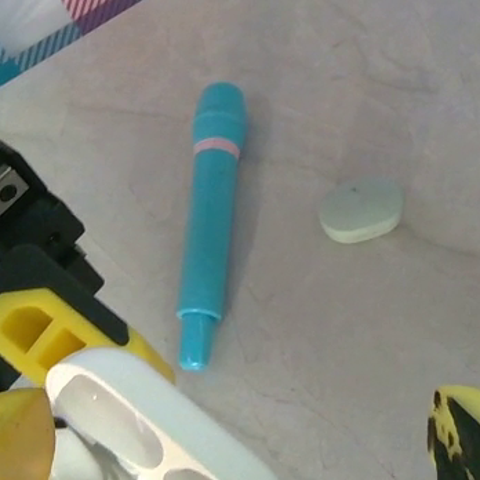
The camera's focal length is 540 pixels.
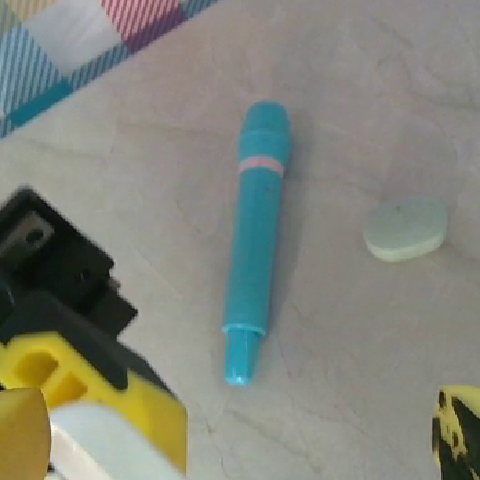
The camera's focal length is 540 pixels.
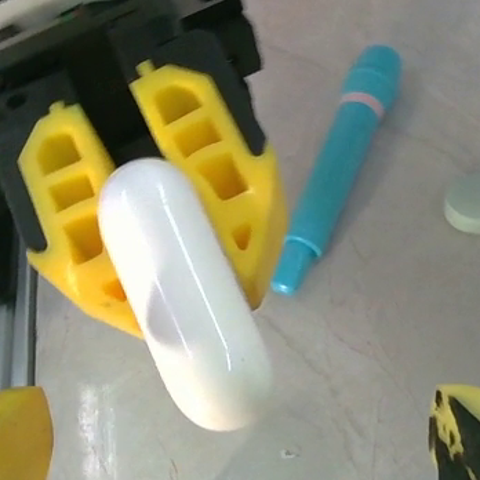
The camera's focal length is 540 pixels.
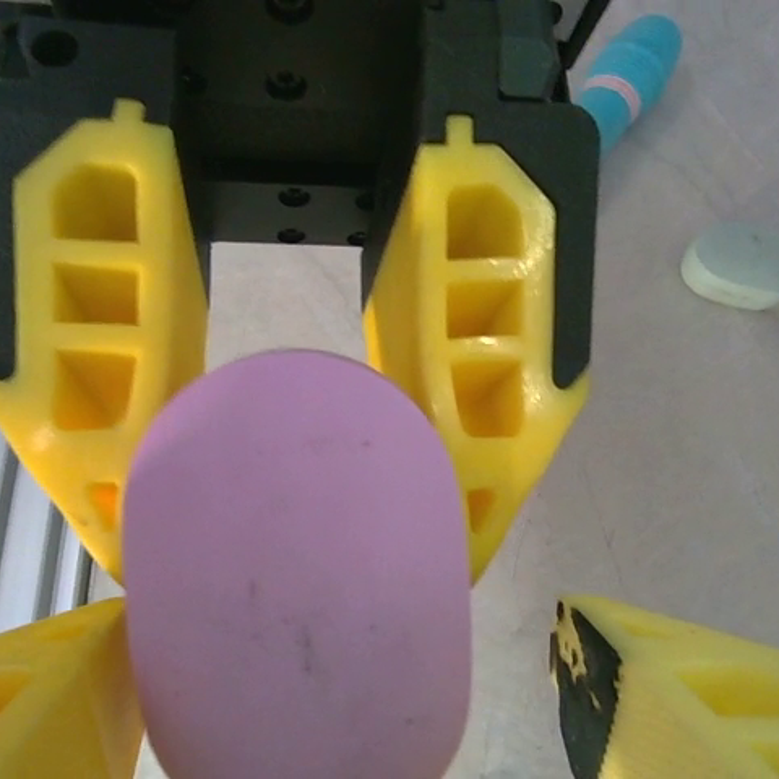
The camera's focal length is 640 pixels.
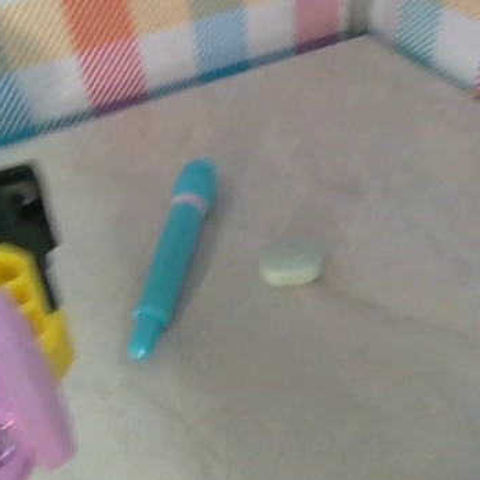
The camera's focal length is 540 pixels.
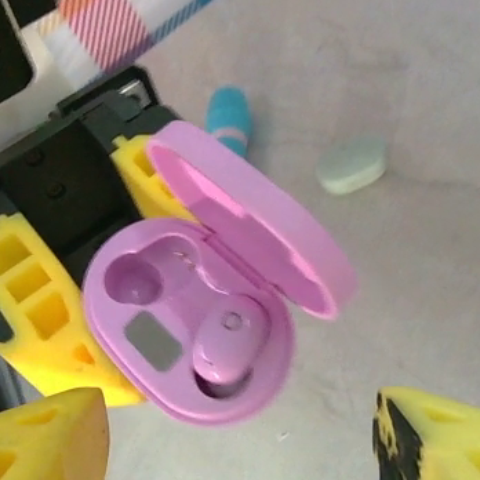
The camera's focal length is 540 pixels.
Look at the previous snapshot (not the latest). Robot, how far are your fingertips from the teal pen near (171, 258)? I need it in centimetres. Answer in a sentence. The straight-line distance between the gripper tips and the teal pen near (171, 258) is 41.3 cm.
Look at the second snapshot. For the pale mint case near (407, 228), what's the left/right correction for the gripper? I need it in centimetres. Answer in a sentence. Measured left/right from the fingertips, the pale mint case near (407, 228) sits 12.1 cm right.
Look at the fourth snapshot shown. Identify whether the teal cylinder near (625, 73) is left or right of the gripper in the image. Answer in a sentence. To reach the teal cylinder near (625, 73), the hand has to go right.
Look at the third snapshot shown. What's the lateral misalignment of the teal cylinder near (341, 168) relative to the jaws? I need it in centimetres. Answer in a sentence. The lateral move that lines the hand up with the teal cylinder near (341, 168) is 8.1 cm right.
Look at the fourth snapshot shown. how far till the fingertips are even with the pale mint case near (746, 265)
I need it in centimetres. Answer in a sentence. Only counting the approach direction, the pale mint case near (746, 265) is forward of the fingertip plane by 26.4 cm.
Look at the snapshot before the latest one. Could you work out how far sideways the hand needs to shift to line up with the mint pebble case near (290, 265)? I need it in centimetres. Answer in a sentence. The TCP must translate sideways to align with the mint pebble case near (290, 265), by 5.0 cm right.
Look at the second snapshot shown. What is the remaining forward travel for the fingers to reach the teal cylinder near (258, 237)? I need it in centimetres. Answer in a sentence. For the fingertips to be even with the teal cylinder near (258, 237), the arm must advance 29.3 cm.
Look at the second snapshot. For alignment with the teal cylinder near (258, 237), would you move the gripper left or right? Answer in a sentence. For alignment with the teal cylinder near (258, 237), the direction of travel is right.
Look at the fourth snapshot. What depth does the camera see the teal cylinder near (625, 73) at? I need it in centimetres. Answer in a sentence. The teal cylinder near (625, 73) lies at roughly 36.9 cm from the camera.
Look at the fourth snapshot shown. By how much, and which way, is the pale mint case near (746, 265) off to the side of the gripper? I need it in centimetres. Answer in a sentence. The TCP must translate sideways to align with the pale mint case near (746, 265), by 21.3 cm right.
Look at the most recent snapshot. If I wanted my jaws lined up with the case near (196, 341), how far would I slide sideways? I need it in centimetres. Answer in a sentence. With respect to the gripper tips, the lateral displacement of the case near (196, 341) is 1.0 cm left.
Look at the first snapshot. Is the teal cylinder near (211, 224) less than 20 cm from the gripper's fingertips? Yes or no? No
